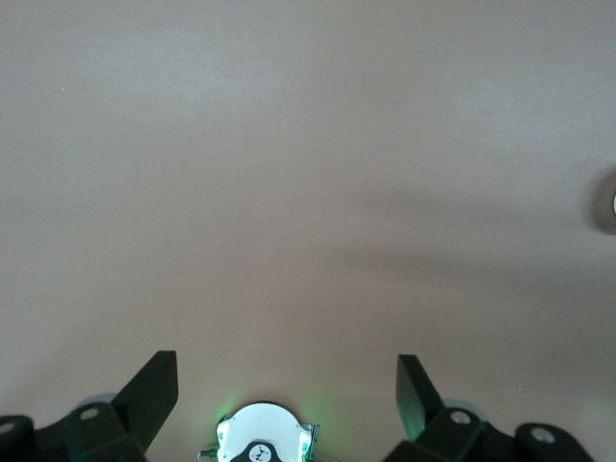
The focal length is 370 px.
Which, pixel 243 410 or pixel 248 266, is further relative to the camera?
pixel 243 410

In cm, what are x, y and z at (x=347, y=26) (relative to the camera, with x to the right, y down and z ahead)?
(5.5, -31.1, 55.3)

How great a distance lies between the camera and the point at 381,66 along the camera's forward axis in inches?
22.34

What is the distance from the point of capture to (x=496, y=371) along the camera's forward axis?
712 millimetres

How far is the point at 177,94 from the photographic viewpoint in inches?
22.78

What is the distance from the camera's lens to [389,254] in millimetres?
649

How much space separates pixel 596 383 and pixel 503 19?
68.7 cm

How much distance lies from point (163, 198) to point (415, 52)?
46.4cm

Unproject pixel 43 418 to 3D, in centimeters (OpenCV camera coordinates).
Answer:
(-53.6, 36.7, 74.3)

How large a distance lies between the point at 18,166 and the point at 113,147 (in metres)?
0.163

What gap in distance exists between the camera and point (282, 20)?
55.0 centimetres

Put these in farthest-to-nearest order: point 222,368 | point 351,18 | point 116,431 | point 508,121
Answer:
point 222,368, point 508,121, point 351,18, point 116,431

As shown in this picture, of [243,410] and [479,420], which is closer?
[479,420]

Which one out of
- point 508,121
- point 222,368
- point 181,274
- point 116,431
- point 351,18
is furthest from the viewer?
point 222,368

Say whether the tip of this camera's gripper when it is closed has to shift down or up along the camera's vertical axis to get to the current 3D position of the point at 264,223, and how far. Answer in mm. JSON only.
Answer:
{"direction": "up", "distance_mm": 82}

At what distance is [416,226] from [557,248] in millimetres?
255

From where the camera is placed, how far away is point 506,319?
2.238ft

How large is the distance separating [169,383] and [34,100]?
0.638m

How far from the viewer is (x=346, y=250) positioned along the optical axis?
647 millimetres

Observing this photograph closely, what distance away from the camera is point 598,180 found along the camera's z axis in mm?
613

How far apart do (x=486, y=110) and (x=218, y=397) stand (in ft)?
2.310

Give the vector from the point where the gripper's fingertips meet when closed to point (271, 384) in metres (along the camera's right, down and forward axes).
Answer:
(-0.065, 0.227, 0.556)

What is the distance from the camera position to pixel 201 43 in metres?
0.559

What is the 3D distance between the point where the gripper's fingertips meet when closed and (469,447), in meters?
0.088

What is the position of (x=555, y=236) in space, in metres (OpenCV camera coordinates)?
(0.424, 0.002, 0.640)

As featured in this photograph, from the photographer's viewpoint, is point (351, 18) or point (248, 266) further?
point (248, 266)

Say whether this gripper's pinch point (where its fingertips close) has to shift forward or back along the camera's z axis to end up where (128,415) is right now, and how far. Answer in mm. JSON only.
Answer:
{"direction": "back", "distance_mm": 50}
